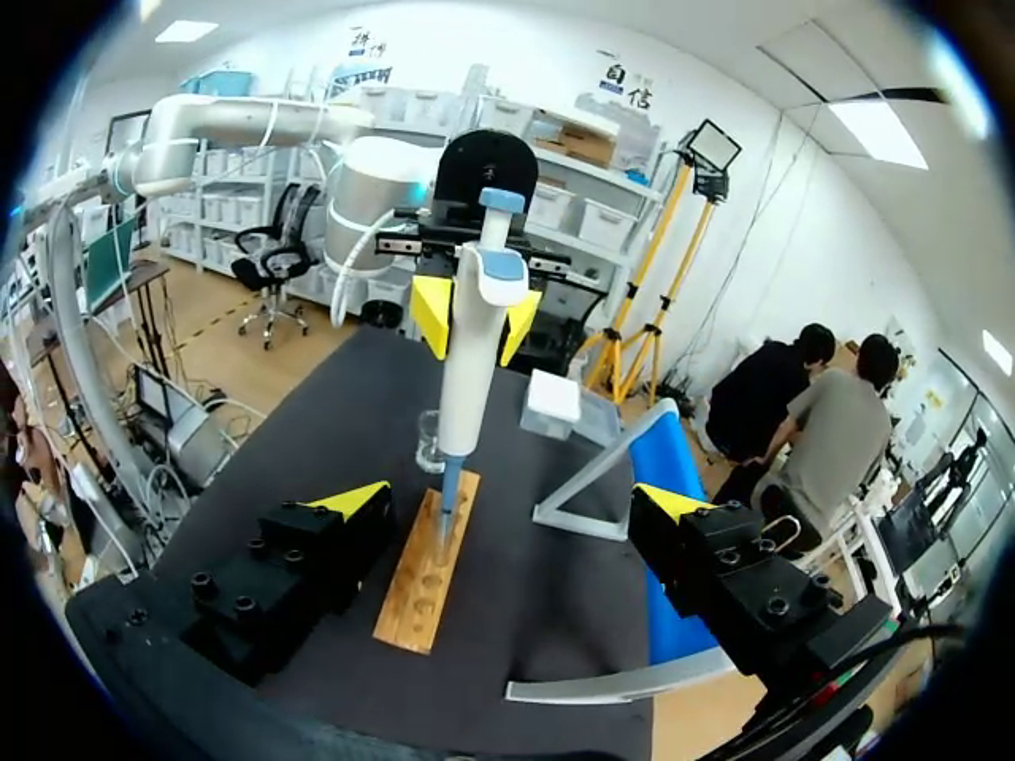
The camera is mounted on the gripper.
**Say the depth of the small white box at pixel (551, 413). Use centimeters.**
62.9cm

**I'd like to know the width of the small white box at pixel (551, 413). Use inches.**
4.2in

